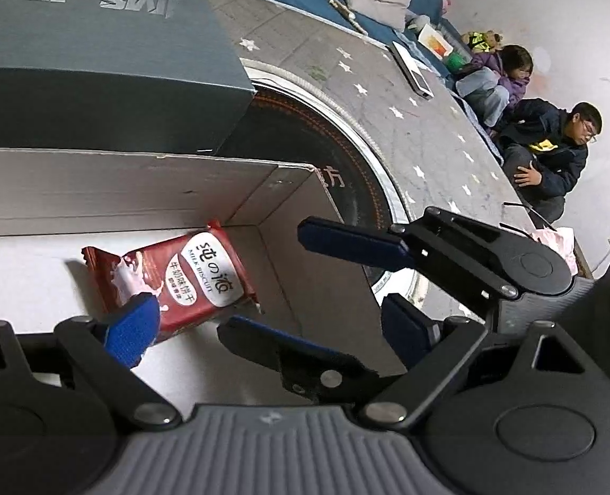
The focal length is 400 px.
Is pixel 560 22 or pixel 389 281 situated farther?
pixel 560 22

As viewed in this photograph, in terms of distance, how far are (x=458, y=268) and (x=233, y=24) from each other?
0.398 metres

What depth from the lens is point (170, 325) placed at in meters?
0.182

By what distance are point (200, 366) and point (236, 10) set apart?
0.434 meters

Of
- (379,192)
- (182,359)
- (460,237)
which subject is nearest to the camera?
(460,237)

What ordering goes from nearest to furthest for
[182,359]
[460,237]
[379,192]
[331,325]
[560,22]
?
1. [460,237]
2. [182,359]
3. [331,325]
4. [379,192]
5. [560,22]

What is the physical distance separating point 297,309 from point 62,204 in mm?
157

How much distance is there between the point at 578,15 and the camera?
1.976 meters

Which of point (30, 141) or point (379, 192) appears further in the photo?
point (379, 192)

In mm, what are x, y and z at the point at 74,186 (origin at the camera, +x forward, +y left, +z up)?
(160, 107, 27)

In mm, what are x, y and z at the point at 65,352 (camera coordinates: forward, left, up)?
(73, 51, -25)

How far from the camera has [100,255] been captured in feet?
0.594

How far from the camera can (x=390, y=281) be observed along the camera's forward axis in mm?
339

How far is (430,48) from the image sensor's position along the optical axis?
8.079 feet

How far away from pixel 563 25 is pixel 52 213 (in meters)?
3.199

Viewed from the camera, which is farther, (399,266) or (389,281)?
(389,281)

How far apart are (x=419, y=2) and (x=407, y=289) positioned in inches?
112.73

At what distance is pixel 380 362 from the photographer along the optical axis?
0.708ft

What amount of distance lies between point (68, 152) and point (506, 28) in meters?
3.246

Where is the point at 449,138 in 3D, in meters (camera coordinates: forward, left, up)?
(0.639, -0.254, 0.183)

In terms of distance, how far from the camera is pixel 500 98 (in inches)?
80.89

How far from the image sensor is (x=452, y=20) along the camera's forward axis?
273.3 centimetres

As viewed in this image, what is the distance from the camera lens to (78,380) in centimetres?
6.8
